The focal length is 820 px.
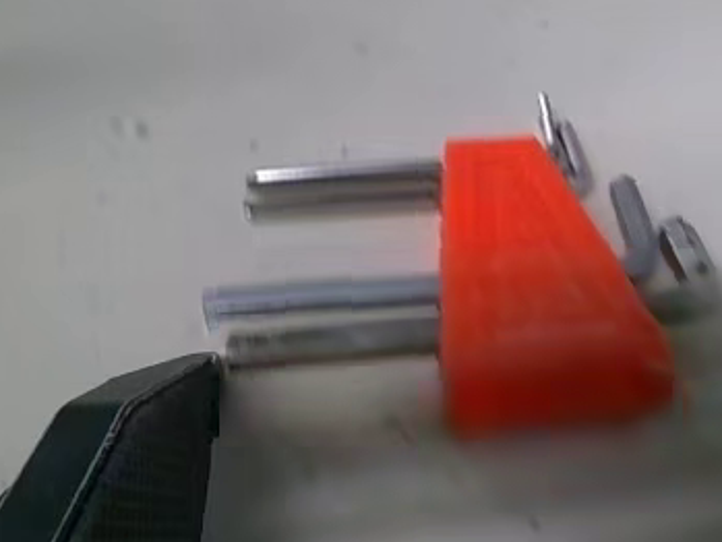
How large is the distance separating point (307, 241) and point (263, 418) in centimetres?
2.8

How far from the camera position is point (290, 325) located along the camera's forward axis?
4.32 inches

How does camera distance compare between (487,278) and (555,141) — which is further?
(555,141)

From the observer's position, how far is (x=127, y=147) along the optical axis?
0.130 metres

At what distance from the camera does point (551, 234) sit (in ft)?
0.340

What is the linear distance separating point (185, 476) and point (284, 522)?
1.7 centimetres

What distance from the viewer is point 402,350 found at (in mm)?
108

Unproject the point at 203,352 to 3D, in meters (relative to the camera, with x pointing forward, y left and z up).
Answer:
(0.107, 0.020, -0.011)

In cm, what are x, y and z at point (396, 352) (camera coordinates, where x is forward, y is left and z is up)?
(10.8, -0.5, -1.1)

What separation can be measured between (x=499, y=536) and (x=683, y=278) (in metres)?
0.048

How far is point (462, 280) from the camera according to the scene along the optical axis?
99mm

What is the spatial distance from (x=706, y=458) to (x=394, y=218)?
0.055 m

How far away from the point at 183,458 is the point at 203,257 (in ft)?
0.129

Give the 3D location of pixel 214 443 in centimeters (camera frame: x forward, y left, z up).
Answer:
(10.2, 1.8, -2.2)

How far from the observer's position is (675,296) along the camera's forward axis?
0.373ft

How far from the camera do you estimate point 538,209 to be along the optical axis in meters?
0.107

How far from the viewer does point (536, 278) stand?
9.8 centimetres

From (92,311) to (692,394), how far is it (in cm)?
8.1

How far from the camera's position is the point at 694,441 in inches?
3.93
